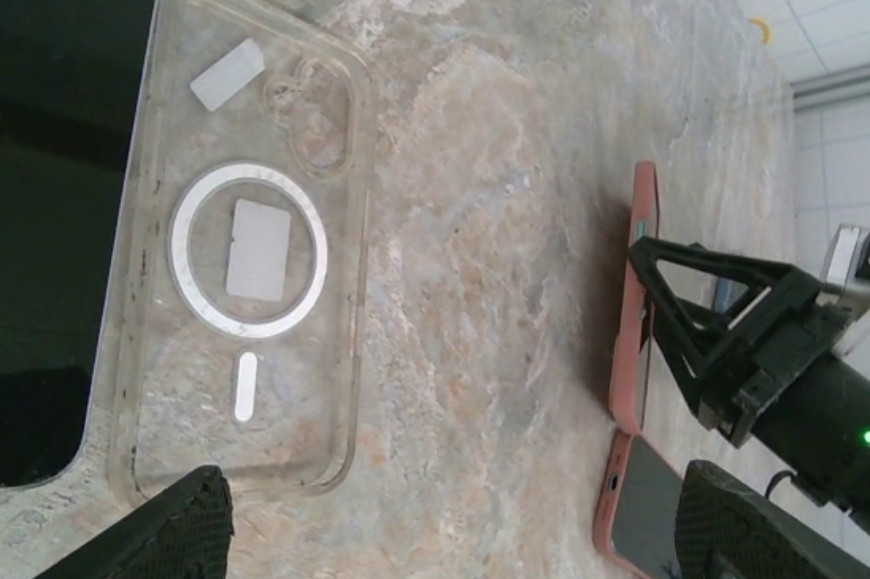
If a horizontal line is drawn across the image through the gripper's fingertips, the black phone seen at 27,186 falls above it.
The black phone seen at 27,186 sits 12.3 cm from the gripper's fingertips.
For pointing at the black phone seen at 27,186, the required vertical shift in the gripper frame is up.
